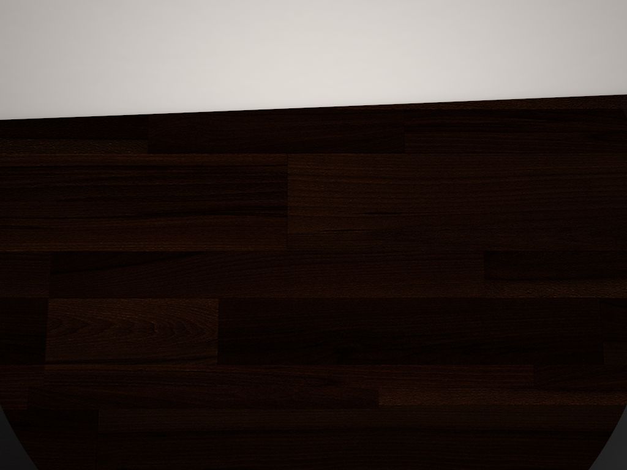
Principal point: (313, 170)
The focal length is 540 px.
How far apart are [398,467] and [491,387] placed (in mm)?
103

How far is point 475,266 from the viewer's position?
18.5 inches

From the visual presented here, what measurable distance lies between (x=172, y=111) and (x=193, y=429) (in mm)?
271

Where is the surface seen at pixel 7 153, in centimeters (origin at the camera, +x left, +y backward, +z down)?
(27, -48, -1)

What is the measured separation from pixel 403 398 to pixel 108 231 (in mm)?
293

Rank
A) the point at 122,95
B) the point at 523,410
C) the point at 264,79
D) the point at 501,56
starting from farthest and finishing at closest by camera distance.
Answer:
1. the point at 523,410
2. the point at 122,95
3. the point at 264,79
4. the point at 501,56

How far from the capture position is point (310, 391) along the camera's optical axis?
458 mm

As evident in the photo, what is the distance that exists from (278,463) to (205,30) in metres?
0.38

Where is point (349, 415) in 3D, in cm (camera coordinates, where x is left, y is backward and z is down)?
(-3, -46, 21)

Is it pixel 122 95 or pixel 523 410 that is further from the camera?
pixel 523 410

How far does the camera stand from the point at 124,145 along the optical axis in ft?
1.58

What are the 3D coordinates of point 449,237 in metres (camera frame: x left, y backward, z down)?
(-0.12, -0.47, 0.06)

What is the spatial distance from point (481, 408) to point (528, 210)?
0.17 metres

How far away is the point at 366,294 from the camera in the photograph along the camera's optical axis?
1.53ft

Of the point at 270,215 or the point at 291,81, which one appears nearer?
the point at 291,81

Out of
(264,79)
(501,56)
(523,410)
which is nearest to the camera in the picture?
(501,56)

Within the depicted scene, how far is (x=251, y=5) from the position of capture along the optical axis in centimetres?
21

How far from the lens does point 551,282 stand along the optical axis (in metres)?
0.47

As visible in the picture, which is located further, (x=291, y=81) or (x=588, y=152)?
(x=588, y=152)

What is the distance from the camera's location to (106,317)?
47 cm

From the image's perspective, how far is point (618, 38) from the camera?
0.26 m

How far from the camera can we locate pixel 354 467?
0.45 m

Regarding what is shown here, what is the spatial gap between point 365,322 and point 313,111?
0.19m
